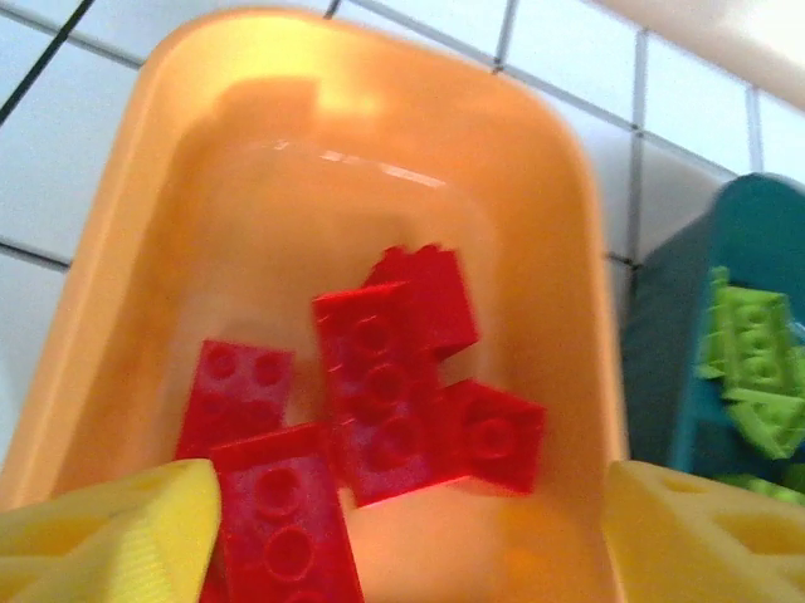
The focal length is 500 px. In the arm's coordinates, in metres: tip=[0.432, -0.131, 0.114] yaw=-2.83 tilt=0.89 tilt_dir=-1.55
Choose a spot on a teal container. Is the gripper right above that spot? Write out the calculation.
Teal container: pixel (750, 233)
Where the gripper would land: (347, 490)
Offset right in the picture ≈ 0.209 m
Offset up in the picture ≈ 0.126 m
Picture right, in the arm's axes = (cos(yaw), sin(yaw)) = (cos(-2.83), sin(-2.83)) = (-0.952, -0.307)
Picture up, in the arm's axes = (-sin(yaw), cos(yaw)) = (0.307, -0.952)
Move = offset right · picture right + offset up · picture up = 0.209 · (-0.952, -0.307) + 0.126 · (0.307, -0.952) = (-0.160, -0.184) m
New position = tip + move = (0.432, -0.131) + (-0.160, -0.184) = (0.272, -0.315) m
Length of the move = √((-0.160)² + (-0.184)²) = 0.244 m
Lined up (within 0.02 m)? 0.244 ≥ 0.02, so no
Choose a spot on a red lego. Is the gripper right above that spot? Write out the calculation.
Red lego: pixel (242, 383)
Where the gripper would land: (347, 490)
Offset right in the picture ≈ -0.030 m
Offset up in the picture ≈ 0.035 m
Picture right, in the arm's axes = (cos(yaw), sin(yaw)) = (cos(-2.83), sin(-2.83)) = (-0.952, -0.307)
Picture up, in the arm's axes = (-sin(yaw), cos(yaw)) = (0.307, -0.952)
Move = offset right · picture right + offset up · picture up = -0.030 · (-0.952, -0.307) + 0.035 · (0.307, -0.952) = (0.039, -0.024) m
New position = tip + move = (0.432, -0.131) + (0.039, -0.024) = (0.471, -0.155) m
Length of the move = √(0.039² + (-0.024)²) = 0.046 m
Lined up (within 0.02 m)? 0.046 ≥ 0.02, so no
